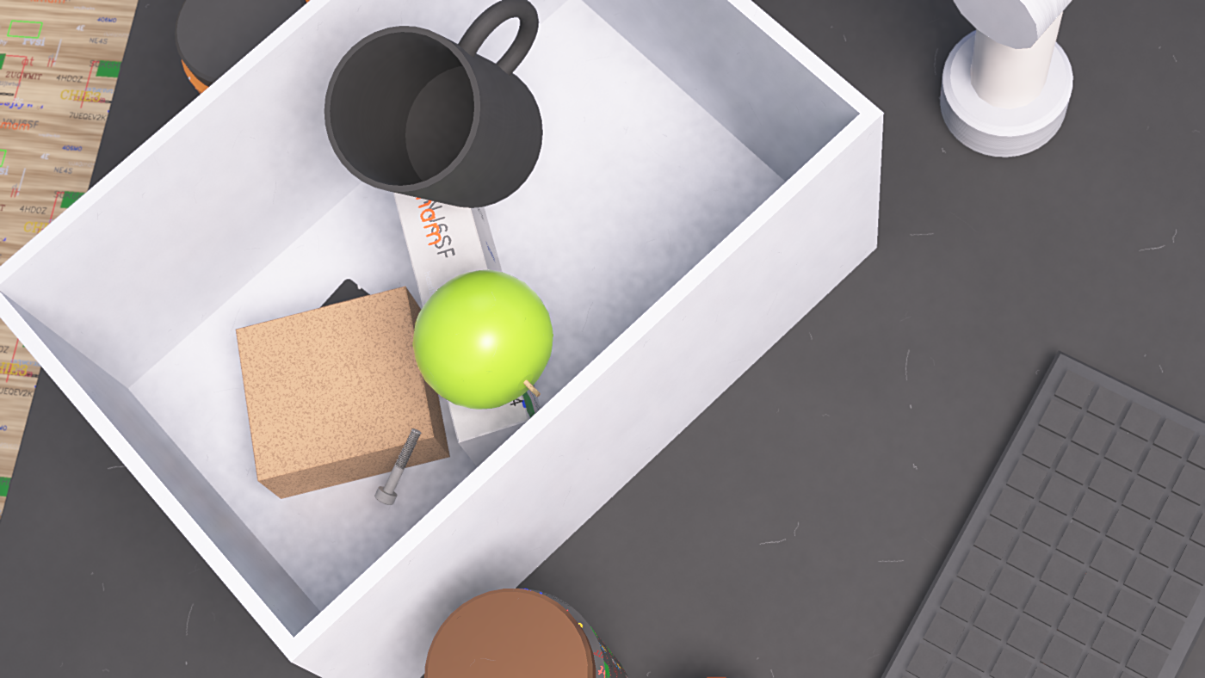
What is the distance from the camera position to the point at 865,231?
93.0cm

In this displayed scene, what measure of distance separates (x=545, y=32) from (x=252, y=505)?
1.115 ft

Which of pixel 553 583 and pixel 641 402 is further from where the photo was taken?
pixel 553 583

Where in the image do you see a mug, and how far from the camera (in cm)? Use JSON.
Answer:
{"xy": [429, 112], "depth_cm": 91.1}

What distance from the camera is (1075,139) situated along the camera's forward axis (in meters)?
0.976

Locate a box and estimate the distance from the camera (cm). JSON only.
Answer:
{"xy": [337, 394], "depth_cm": 93.4}

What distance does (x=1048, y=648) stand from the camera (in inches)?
34.10

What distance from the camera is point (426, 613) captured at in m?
0.850

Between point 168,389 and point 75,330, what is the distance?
0.090 meters

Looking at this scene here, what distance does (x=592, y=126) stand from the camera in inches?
40.05

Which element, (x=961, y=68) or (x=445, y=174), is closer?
(x=445, y=174)

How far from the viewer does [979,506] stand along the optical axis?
35.36 inches

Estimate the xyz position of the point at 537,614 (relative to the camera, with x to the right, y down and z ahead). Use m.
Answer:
(-0.030, 0.128, 0.777)

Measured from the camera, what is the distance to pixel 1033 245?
0.958 metres

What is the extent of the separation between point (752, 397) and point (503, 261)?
0.170 metres

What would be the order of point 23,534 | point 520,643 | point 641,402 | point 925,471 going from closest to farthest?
point 520,643, point 641,402, point 925,471, point 23,534

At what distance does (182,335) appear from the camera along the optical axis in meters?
1.002

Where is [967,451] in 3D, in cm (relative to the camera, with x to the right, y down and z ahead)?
(20.0, 6.2, 92.3)

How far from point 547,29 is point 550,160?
0.295 feet
